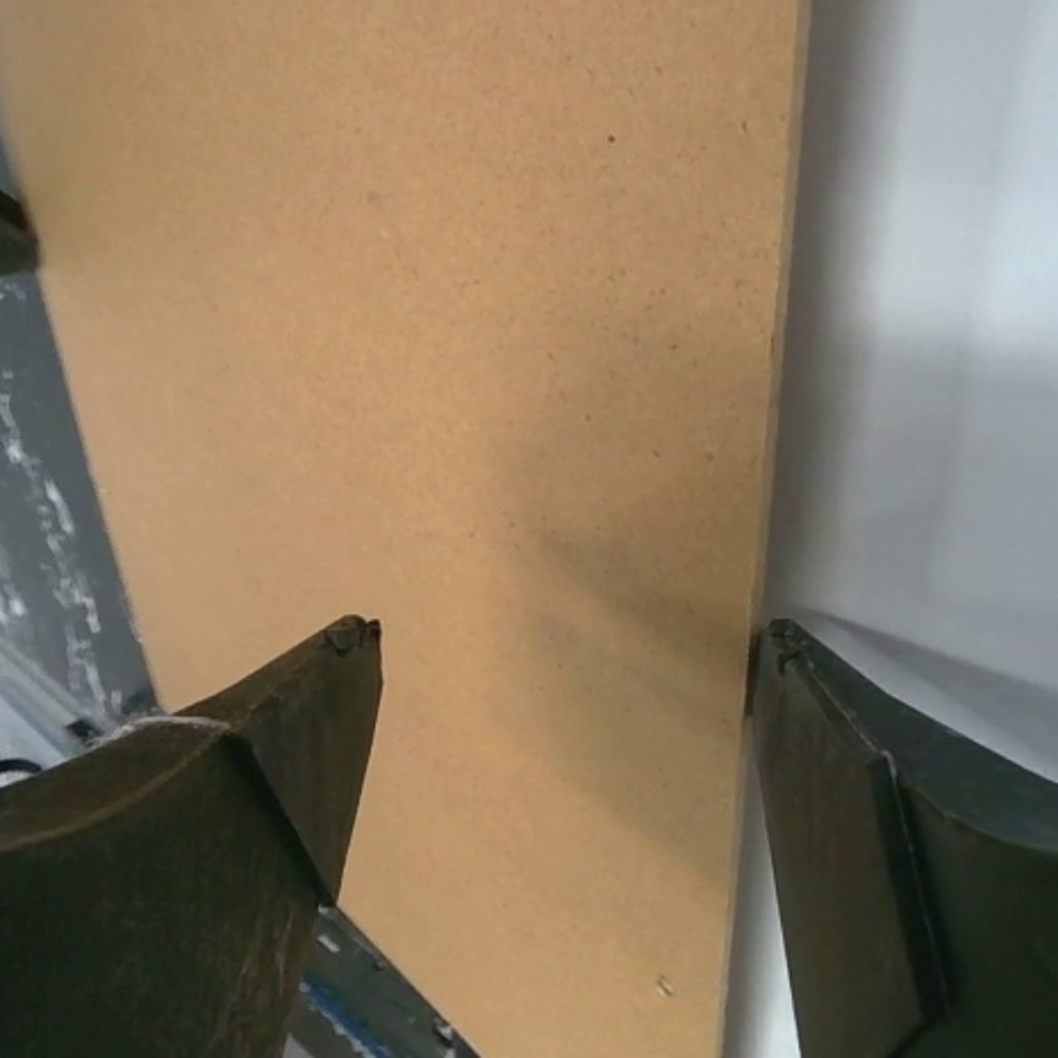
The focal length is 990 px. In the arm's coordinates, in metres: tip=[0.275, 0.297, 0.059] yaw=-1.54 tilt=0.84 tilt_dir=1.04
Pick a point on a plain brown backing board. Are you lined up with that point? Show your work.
Plain brown backing board: pixel (410, 187)
Spot straight below the gripper: (658, 580)
Gap right in the image ≈ -0.057 m
Gap up in the image ≈ 0.058 m
Image right, in the arm's axes = (cos(yaw), sin(yaw)) = (cos(-1.54), sin(-1.54)) = (0.031, -1.000)
Image up, in the arm's axes = (-sin(yaw), cos(yaw)) = (1.000, 0.031)
Move = gap right · image right + gap up · image up = -0.057 · (0.031, -1.000) + 0.058 · (1.000, 0.031) = (0.056, 0.059) m
New position = tip + move = (0.275, 0.297) + (0.056, 0.059) = (0.331, 0.356) m
Distance to move = √(0.056² + 0.059²) = 0.081 m
Lined up (within 0.02 m)? 0.081 ≥ 0.02, so no
